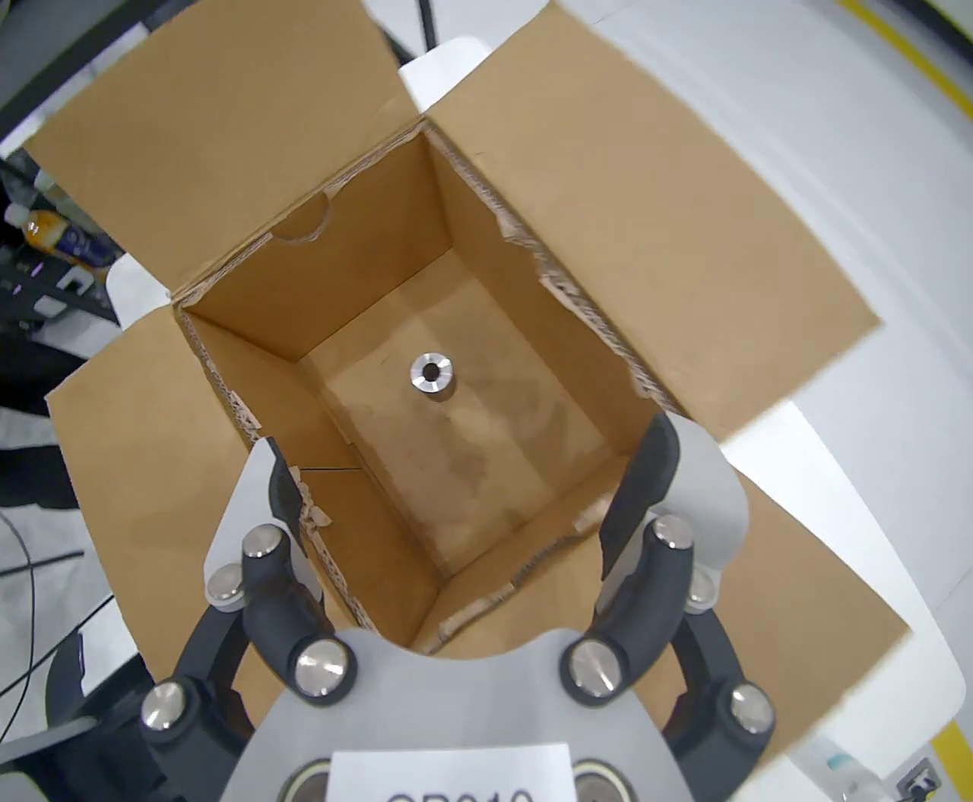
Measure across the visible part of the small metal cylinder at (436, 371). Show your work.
Real size ≈ 4.0 cm
Edges: (422, 393), (447, 357)
Size in pixels = √((447 − 422)² + (393 − 357)²) = 44 px
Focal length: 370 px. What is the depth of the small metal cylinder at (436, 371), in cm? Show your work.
Distance from the camera = focal length × real size / size in pixels = 370 × 4.0 / 44 = 33.6 cm
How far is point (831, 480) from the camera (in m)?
0.350
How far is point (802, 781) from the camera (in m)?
0.307
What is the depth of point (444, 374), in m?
0.340
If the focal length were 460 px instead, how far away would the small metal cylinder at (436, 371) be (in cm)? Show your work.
Distance from the camera = focal length × real size / size in pixels = 460 × 4.0 / 44 = 41.8 cm
